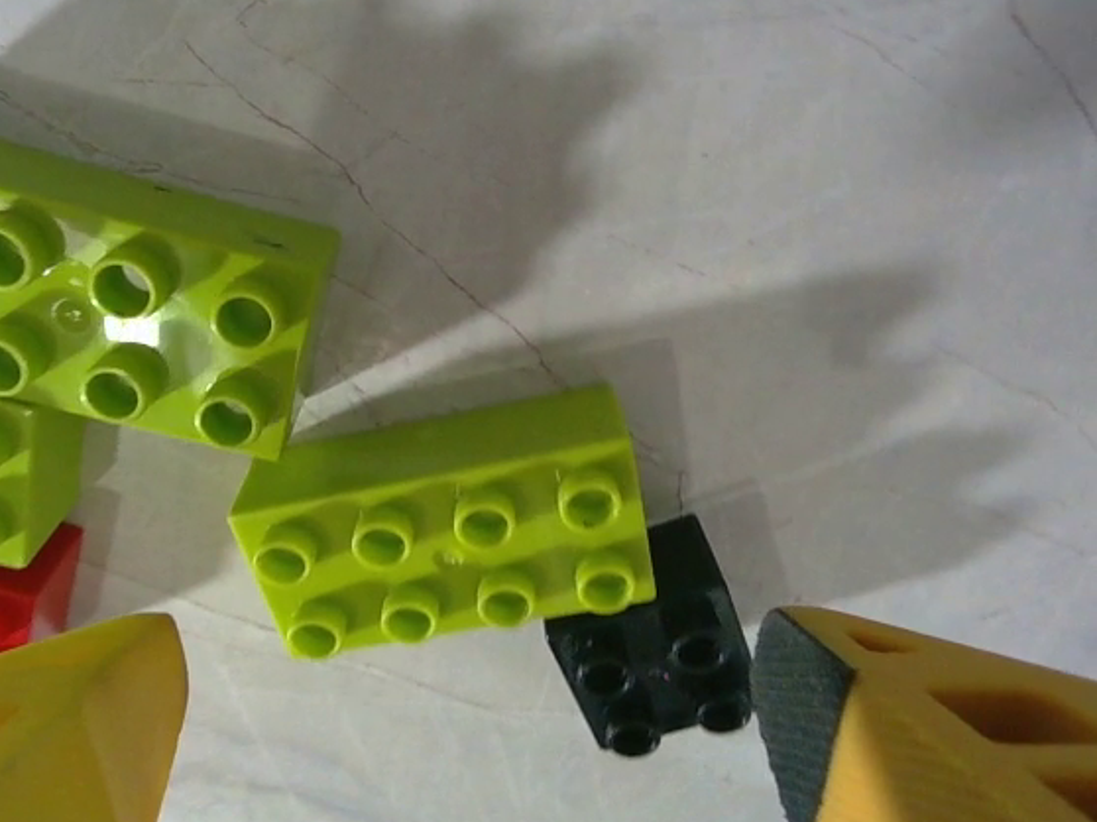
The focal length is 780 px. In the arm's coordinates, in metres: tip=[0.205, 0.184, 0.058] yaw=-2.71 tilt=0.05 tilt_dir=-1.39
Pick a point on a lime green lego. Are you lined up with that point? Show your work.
Lime green lego: pixel (439, 547)
Spot straight below the gripper: (467, 527)
Error right in the picture: about -0.004 m
Error up in the picture: about -0.007 m
Picture right, in the arm's axes = (cos(yaw), sin(yaw)) = (cos(-2.71), sin(-2.71)) = (-0.908, -0.418)
Picture up, in the arm's axes = (-sin(yaw), cos(yaw)) = (0.418, -0.908)
Move = error right * picture right + error up * picture up = -0.004 * (-0.908, -0.418) + (-0.007) * (0.418, -0.908) = (0.001, 0.008) m
Target = tip + move = (0.205, 0.184) + (0.001, 0.008) = (0.206, 0.192) m
Distance to move = sqrt(0.001^2 + 0.008^2) = 0.008 m
Lined up (within 0.02 m)? 0.008 < 0.02, so yes
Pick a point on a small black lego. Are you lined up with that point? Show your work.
Small black lego: pixel (665, 645)
Spot straight below the gripper: (467, 527)
Error right in the picture: about 0.033 m
Error up in the picture: about -0.026 m
Picture right, in the arm's axes = (cos(yaw), sin(yaw)) = (cos(-2.71), sin(-2.71)) = (-0.908, -0.418)
Picture up, in the arm's axes = (-sin(yaw), cos(yaw)) = (0.418, -0.908)
Move = error right * picture right + error up * picture up = 0.033 * (-0.908, -0.418) + (-0.026) * (0.418, -0.908) = (-0.041, 0.010) m
Target = tip + move = (0.205, 0.184) + (-0.041, 0.010) = (0.164, 0.194) m
Distance to move = sqrt((-0.041)^2 + 0.010^2) = 0.042 m
Lined up (within 0.02 m)? 0.042 >= 0.02, so no
